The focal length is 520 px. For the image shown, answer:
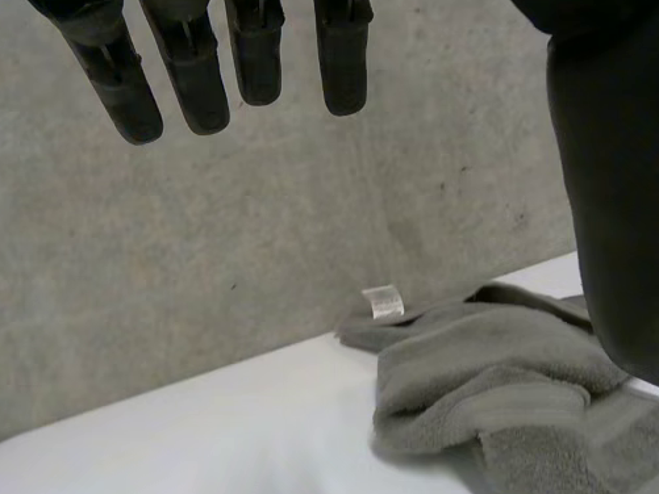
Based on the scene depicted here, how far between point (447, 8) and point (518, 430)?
0.551 m

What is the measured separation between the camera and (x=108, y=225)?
63.3cm

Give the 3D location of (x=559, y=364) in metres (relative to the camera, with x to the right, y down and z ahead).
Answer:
(0.178, 0.091, 0.386)

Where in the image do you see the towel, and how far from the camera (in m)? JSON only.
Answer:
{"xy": [528, 418], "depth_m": 0.345}

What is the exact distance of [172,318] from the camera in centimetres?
66.8

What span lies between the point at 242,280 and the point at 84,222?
0.650 feet

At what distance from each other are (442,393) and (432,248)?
34.9 cm

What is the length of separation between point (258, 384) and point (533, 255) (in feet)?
1.456

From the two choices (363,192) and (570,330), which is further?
(363,192)

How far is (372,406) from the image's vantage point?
19.79 inches

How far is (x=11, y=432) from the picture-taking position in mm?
649

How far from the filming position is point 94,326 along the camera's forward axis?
64.9 centimetres

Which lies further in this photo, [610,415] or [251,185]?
[251,185]

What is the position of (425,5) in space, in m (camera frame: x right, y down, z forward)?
(0.124, -0.311, 0.667)

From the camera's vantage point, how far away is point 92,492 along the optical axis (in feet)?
1.602

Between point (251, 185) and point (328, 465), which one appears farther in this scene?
point (251, 185)

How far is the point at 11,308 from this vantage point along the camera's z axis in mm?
626

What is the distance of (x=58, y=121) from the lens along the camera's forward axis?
1.977ft
